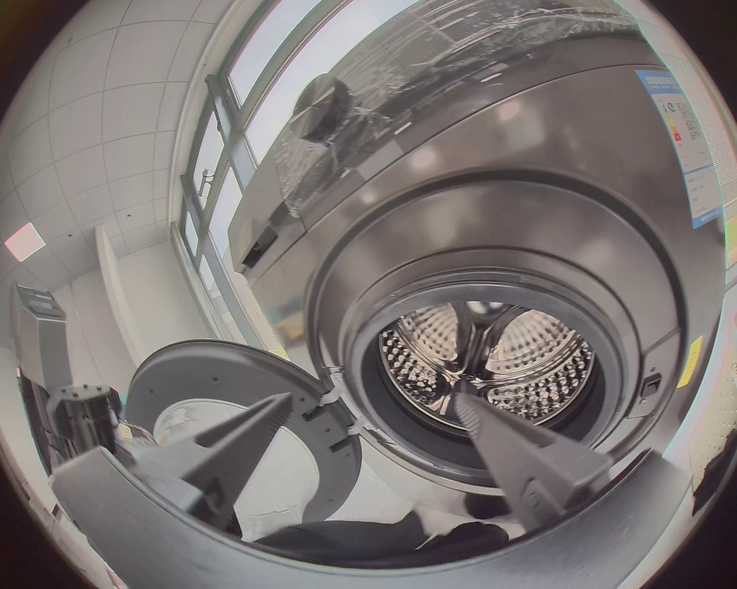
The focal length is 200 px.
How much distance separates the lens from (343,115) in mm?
117

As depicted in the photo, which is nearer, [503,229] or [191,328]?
[503,229]

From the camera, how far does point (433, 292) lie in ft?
0.503

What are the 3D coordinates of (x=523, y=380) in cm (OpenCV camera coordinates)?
(37.8, 21.2, 39.2)

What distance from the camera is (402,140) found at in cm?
11.1

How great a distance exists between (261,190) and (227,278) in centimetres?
243.2

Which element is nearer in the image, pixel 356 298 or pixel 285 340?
pixel 356 298

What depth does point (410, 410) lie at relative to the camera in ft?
1.035

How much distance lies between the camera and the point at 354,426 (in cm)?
29.0

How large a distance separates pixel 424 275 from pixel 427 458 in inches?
11.94

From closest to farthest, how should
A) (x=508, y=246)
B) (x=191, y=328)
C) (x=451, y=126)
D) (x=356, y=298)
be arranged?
(x=451, y=126), (x=508, y=246), (x=356, y=298), (x=191, y=328)

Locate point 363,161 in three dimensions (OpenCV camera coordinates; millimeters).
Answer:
(-4, -98, 131)

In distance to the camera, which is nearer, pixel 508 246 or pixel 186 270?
pixel 508 246

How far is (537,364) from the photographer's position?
37.7cm

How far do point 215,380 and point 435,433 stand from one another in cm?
35.7

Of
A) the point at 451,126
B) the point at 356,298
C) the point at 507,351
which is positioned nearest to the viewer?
the point at 451,126

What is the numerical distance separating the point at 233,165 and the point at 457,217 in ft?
5.183

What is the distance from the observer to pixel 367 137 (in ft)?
0.389

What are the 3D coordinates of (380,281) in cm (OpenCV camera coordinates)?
(1.0, -1.2, 18.3)

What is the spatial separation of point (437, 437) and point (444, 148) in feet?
1.278

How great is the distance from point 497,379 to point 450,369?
131 millimetres

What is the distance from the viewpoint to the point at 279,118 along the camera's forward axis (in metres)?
0.909

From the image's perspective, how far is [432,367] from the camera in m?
0.535
